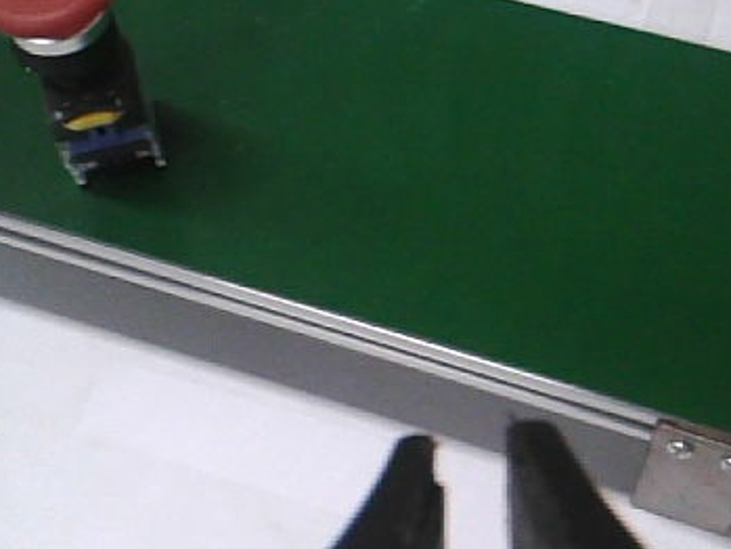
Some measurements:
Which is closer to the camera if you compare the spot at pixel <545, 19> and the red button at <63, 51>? The red button at <63, 51>
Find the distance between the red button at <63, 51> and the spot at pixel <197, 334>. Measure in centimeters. 13.8 centimeters
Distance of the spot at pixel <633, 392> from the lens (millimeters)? 300 millimeters
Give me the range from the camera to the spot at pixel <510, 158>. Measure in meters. 0.347 meters
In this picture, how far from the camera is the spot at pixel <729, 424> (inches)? 11.5 inches
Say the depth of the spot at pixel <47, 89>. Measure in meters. 0.314 meters
